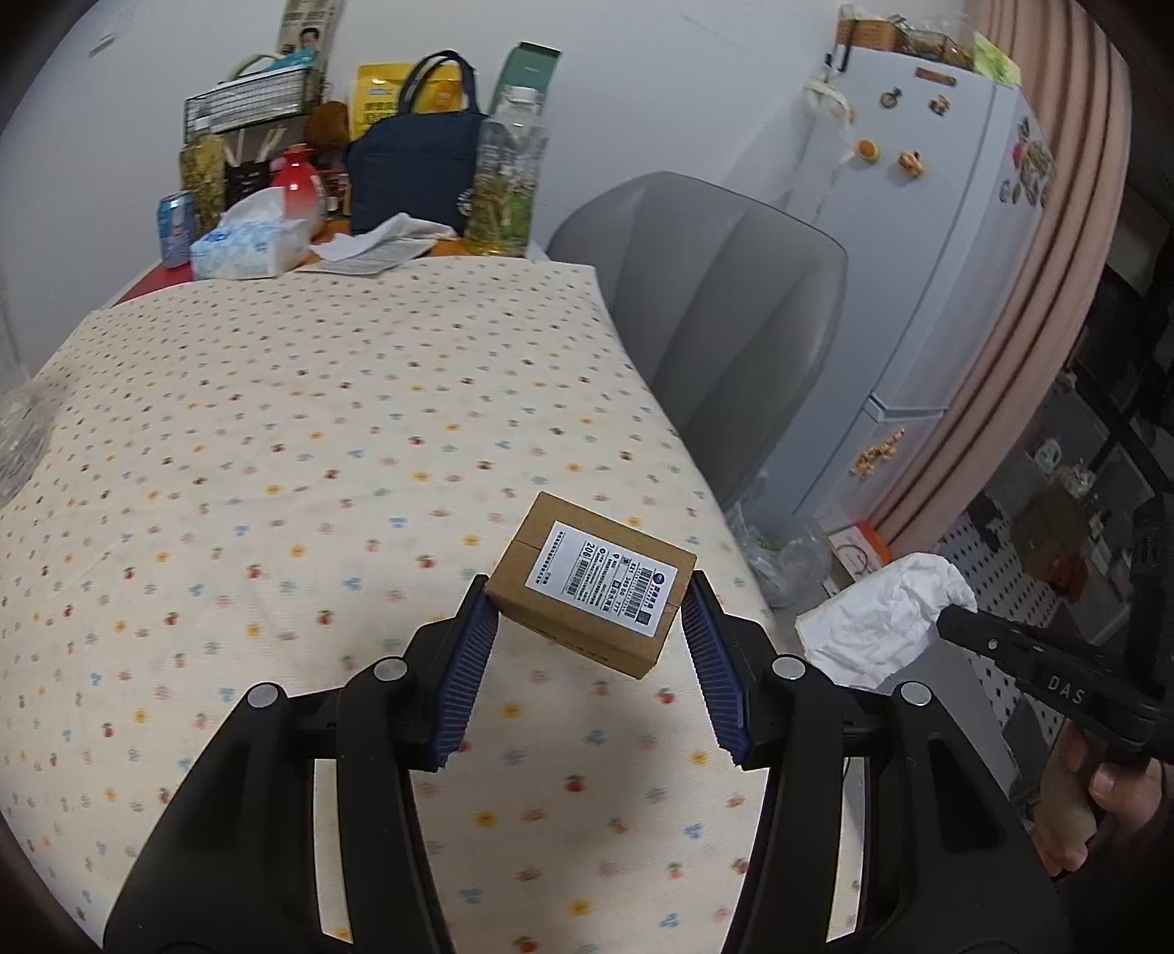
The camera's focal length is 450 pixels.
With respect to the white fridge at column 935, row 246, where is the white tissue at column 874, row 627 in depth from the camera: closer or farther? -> Closer.
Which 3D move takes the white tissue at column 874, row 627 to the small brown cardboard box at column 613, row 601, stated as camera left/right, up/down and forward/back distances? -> Left 5.2 in, up 1.8 in and back 2.9 in.
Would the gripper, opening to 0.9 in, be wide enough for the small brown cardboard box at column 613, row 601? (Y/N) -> N.
